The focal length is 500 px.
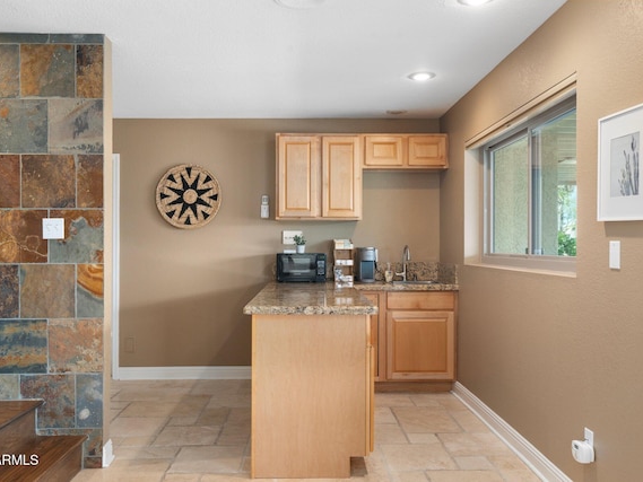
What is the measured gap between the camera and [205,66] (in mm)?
3244

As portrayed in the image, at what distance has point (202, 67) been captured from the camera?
3263 millimetres

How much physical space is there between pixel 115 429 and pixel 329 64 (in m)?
2.81

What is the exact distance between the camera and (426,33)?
9.00 ft

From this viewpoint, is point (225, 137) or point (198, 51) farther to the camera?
point (225, 137)

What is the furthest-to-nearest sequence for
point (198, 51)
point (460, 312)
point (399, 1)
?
1. point (460, 312)
2. point (198, 51)
3. point (399, 1)

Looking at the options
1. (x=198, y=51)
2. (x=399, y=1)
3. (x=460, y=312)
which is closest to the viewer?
(x=399, y=1)

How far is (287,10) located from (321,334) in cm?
165

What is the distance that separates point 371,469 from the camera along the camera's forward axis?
2.73 metres

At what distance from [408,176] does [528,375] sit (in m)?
2.33

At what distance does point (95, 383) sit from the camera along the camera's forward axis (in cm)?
277

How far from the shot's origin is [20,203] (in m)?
2.78

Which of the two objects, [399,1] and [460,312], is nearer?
[399,1]

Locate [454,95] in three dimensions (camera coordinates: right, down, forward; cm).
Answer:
(104, -114, 391)

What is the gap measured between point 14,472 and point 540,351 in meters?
2.70

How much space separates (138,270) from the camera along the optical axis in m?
4.62

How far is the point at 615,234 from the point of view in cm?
203

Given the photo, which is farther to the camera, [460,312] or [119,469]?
[460,312]

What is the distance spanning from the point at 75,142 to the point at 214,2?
1.12m

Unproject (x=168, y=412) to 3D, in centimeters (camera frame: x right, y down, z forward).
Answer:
(-113, 127, 368)

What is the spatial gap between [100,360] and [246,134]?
2553 mm

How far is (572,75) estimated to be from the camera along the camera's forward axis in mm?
2343

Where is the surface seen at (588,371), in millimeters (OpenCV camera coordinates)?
(1183, 581, 2218)
